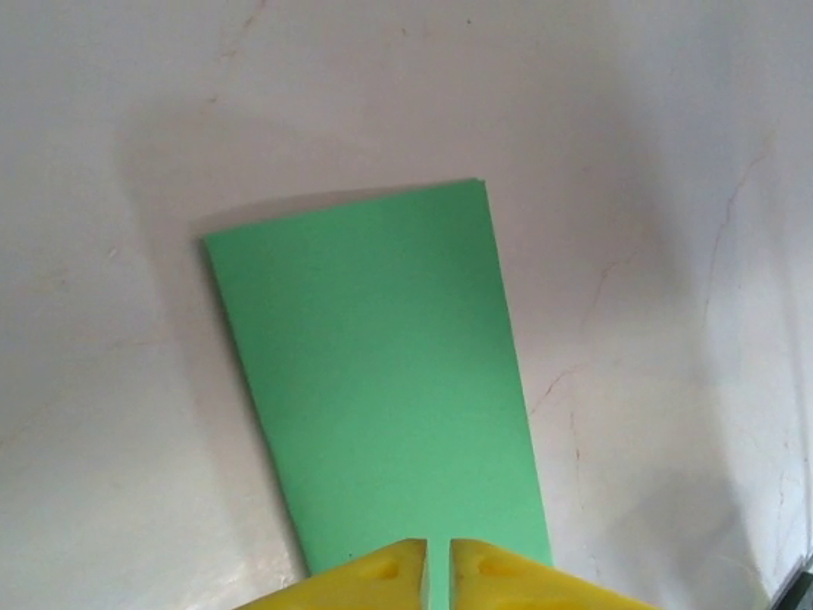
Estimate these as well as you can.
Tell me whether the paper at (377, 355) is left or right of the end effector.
left
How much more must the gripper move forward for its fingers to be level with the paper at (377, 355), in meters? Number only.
0.079
